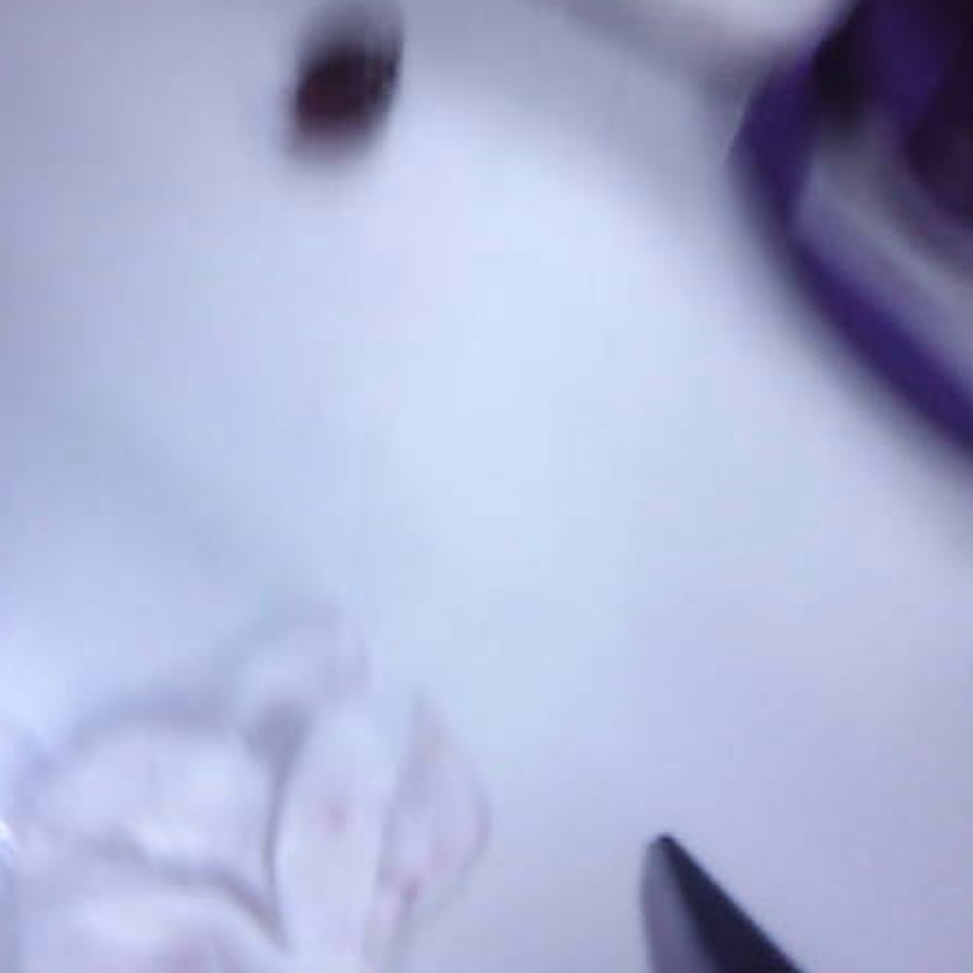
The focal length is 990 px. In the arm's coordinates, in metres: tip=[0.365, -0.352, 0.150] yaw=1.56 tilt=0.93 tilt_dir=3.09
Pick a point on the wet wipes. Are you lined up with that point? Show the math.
Wet wipes: pixel (258, 820)
Spot straight below the gripper: (300, 874)
Gap right in the picture ~ -0.009 m
Gap up in the picture ~ 0.010 m
Picture right, in the arm's axes = (cos(yaw), sin(yaw)) = (cos(1.56), sin(1.56)) = (0.011, 1.000)
Picture up, in the arm's axes = (-sin(yaw), cos(yaw)) = (-1.000, 0.011)
Move = gap right * picture right + gap up * picture up = -0.009 * (0.011, 1.000) + 0.010 * (-1.000, 0.011) = (-0.010, -0.009) m
Goal = tip + move = (0.365, -0.352) + (-0.010, -0.009) = (0.355, -0.361) m
Length of the move = sqrt((-0.010)**2 + (-0.009)**2) = 0.013 m
Lined up (within 0.02 m)? 0.013 < 0.02, so yes
